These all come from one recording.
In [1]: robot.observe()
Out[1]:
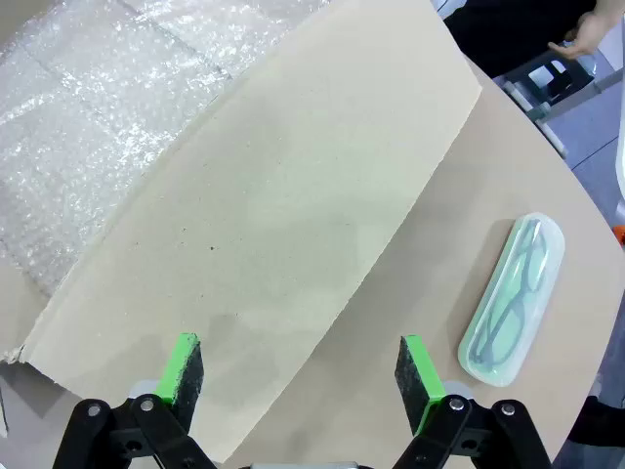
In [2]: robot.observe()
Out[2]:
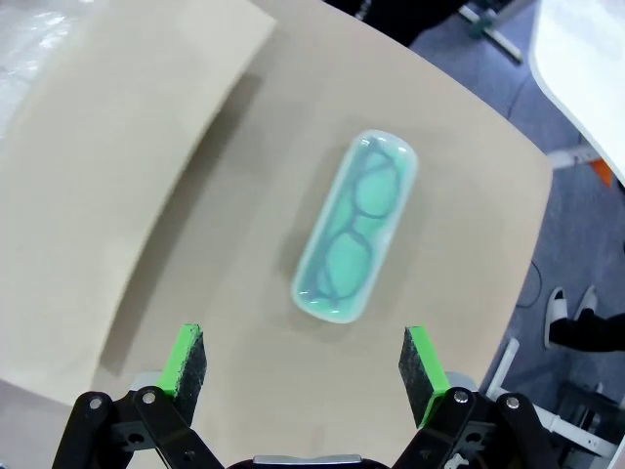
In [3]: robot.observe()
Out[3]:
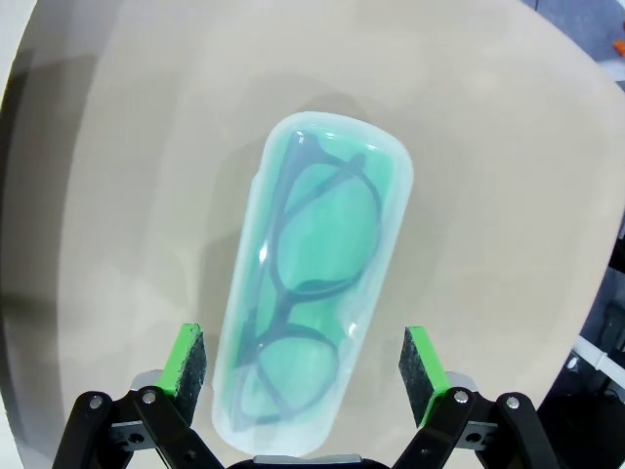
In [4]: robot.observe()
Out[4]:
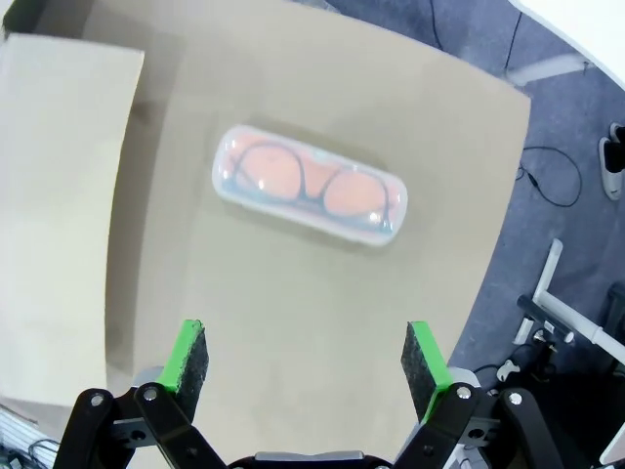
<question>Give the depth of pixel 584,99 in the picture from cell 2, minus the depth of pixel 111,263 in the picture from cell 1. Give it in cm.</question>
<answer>24.7</answer>
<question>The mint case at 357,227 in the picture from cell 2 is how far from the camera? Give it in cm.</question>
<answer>29.9</answer>
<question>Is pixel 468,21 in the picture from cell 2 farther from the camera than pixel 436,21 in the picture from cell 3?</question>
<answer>yes</answer>
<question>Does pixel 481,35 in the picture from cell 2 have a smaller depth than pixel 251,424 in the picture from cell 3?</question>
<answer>no</answer>
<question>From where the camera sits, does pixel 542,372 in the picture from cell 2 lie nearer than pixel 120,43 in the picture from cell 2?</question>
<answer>no</answer>
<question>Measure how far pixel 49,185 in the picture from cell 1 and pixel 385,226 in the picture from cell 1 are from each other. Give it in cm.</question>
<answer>23.9</answer>
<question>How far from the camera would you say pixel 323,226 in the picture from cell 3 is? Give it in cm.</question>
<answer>15.0</answer>
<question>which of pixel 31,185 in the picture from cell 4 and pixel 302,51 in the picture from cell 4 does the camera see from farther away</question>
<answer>pixel 302,51 in the picture from cell 4</answer>
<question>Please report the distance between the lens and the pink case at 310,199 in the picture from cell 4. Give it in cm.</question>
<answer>29.9</answer>
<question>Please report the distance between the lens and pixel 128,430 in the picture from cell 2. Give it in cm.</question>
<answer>8.1</answer>
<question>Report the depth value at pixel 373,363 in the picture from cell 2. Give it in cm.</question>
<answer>30.7</answer>
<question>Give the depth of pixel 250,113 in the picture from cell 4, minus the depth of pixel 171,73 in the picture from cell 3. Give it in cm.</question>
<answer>14.8</answer>
